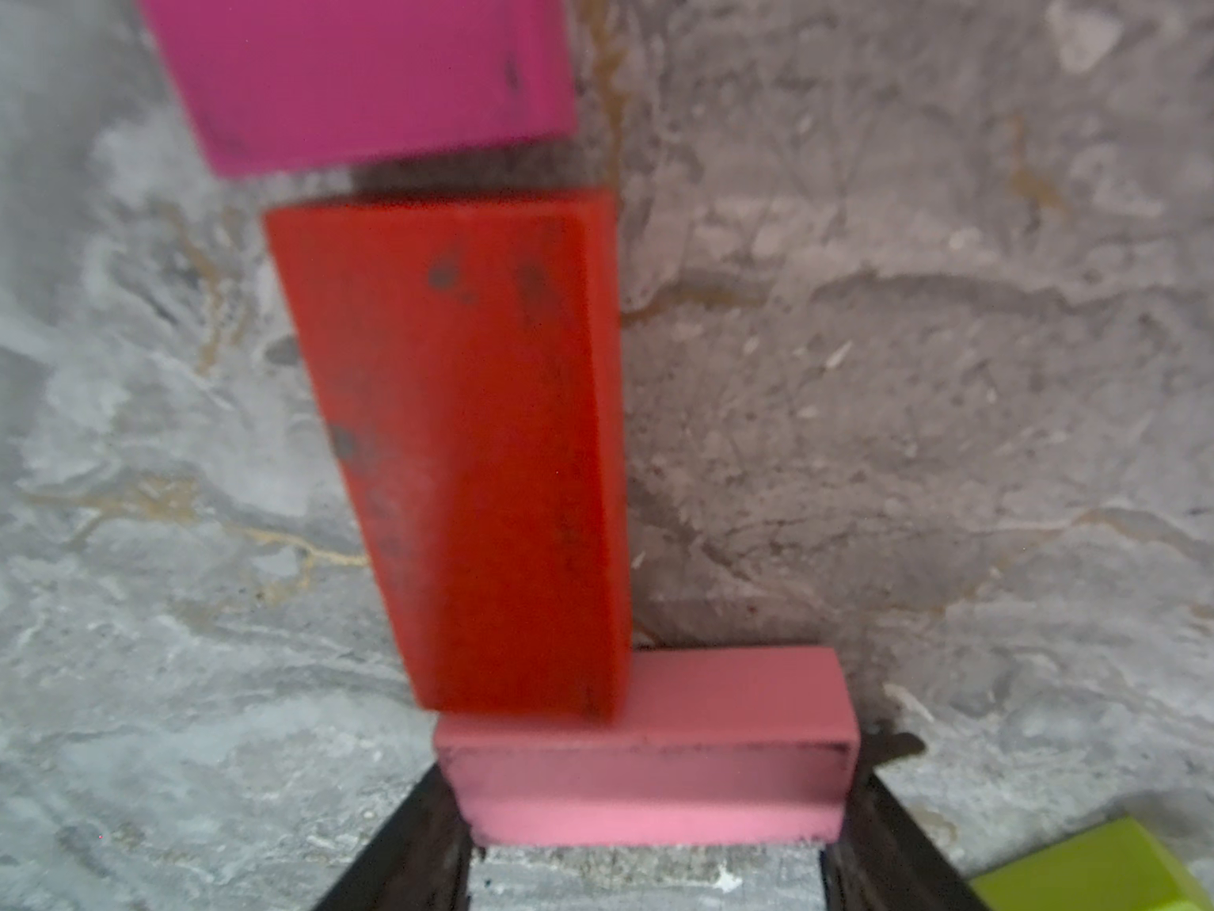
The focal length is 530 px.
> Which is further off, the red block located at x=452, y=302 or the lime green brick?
lime green brick
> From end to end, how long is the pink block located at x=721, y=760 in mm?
58
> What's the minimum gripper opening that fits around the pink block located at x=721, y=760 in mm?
29
